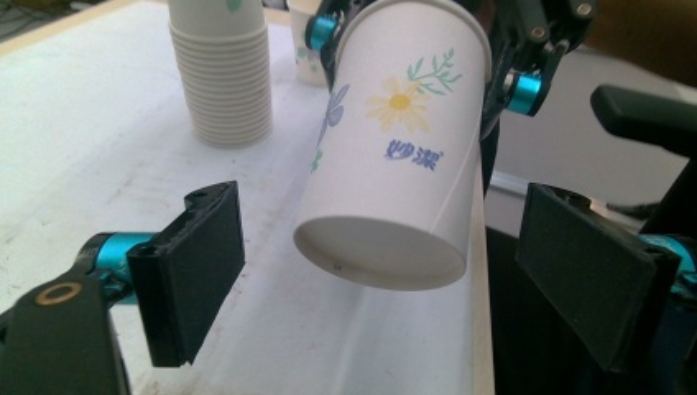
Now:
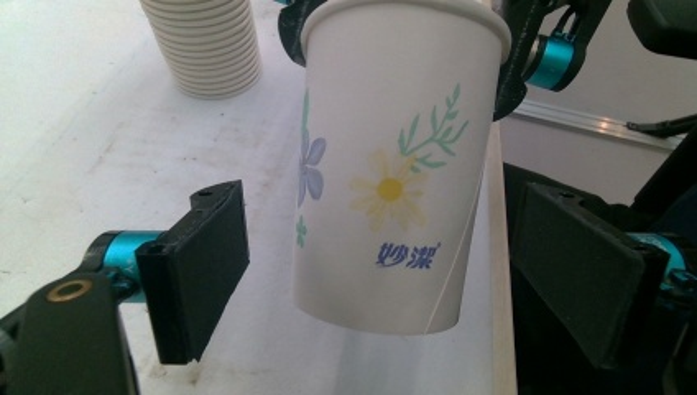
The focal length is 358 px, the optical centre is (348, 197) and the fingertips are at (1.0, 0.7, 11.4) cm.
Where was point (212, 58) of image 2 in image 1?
[231, 112]
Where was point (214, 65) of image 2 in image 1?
[232, 118]
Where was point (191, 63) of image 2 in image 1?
[212, 115]
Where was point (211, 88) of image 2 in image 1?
[226, 138]
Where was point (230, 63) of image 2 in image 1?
[246, 118]
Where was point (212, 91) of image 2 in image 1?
[227, 141]
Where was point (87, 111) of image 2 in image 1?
[112, 150]
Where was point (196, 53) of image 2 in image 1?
[218, 107]
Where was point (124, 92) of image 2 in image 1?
[147, 137]
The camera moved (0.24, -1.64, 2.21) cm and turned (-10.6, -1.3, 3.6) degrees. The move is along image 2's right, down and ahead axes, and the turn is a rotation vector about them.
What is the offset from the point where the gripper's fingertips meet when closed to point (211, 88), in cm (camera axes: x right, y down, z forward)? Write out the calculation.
In image 1: (226, 138)
Lens distortion: small
With the camera's turn undone = (226, 138) rotated by (10.6, 1.3, -3.6) degrees = (224, 76)
Shift in x = 224 - 211 = 13 px
Pixels from centre = 224 - 348 = -124 px
Depth = (focal length * move right - pixels from centre * move ahead) / shift = (358 * 0.24 - (-124) * 2.21) / 13 = (85.92 - (-274.04)) / 13 = 359.96 / 13 = 27.7 cm
Right of the camera = (x - centre x) * depth / focal length = (211 - 348) * 27.7 / 358 = -10.6 cm
Down from the camera = (y - centre y) * depth / focal length = (88 - 197) * 27.7 / 358 = -8.4 cm
From the fingertips = (right, down, depth) - fingertips = (-10.6, -8.4, 27.7) - (1.0, 0.7, 11.4) = (-11.6, -9.1, 16.3) cm
Between the fingers? no
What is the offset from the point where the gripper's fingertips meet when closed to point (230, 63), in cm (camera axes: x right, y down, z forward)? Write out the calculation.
In image 1: (246, 118)
Lens distortion: small
With the camera's turn undone = (246, 118) rotated by (10.6, 1.3, -3.6) degrees = (242, 52)
Shift in x = 242 - 230 = 12 px
Pixels from centre = 242 - 348 = -106 px
Depth = (focal length * move right - pixels from centre * move ahead) / shift = (358 * 0.24 - (-106) * 2.21) / 12 = (85.92 - (-234.26)) / 12 = 320.18 / 12 = 26.7 cm
Right of the camera = (x - centre x) * depth / focal length = (230 - 348) * 26.7 / 358 = -8.8 cm
Down from the camera = (y - centre y) * depth / focal length = (63 - 197) * 26.7 / 358 = -10.0 cm
From the fingertips = (right, down, depth) - fingertips = (-8.8, -10.0, 26.7) - (1.0, 0.7, 11.4) = (-9.8, -10.7, 15.3) cm
Between the fingers? no
